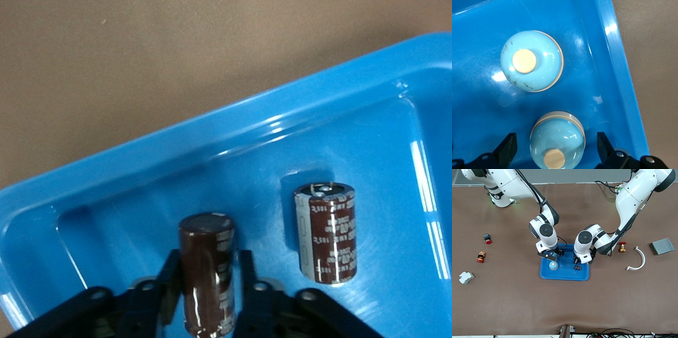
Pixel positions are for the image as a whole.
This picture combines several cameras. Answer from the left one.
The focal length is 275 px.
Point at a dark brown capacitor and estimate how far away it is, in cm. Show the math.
Location: (207, 264)
Edges: (182, 275), (231, 275)
Size in pixels = 231 - 182 = 49 px
True size ~ 2.5 cm
Depth = focal length * true size / size in pixels = 275 * 2.5 / 49 = 14.0 cm
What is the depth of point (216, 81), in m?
0.14
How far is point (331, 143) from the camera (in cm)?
14.8
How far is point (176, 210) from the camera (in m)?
0.16
